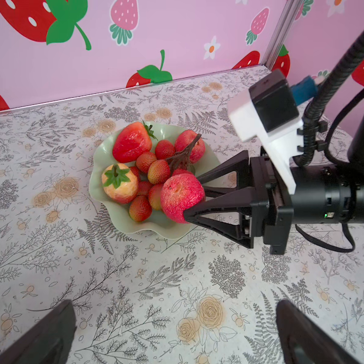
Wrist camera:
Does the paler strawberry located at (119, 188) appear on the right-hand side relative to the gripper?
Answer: Nope.
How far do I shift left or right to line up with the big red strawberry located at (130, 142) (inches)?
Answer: left 3.1
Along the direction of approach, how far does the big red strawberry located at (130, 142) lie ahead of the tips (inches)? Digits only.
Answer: 11.5
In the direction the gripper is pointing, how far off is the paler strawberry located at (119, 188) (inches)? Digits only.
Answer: 8.4
